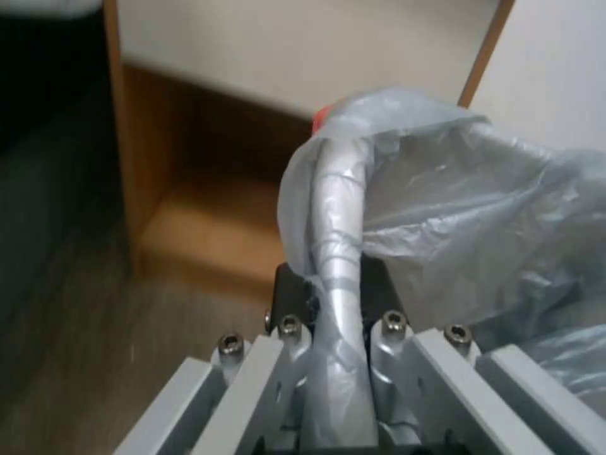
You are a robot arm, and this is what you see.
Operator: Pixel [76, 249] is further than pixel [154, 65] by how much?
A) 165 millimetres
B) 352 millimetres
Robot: A
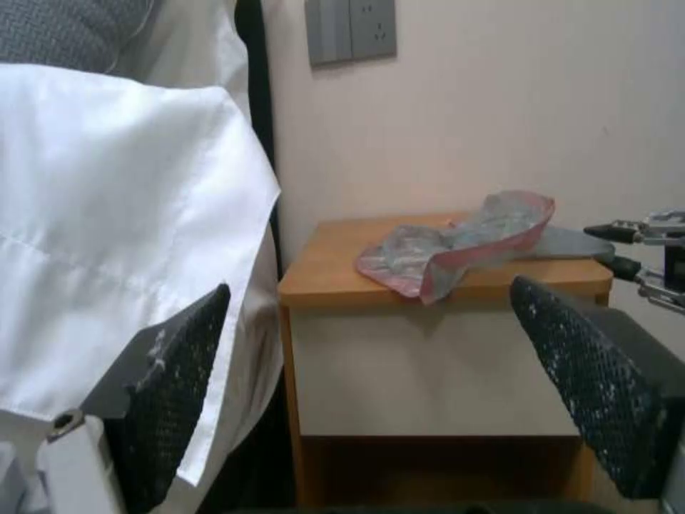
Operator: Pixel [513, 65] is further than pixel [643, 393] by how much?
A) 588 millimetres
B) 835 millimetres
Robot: A
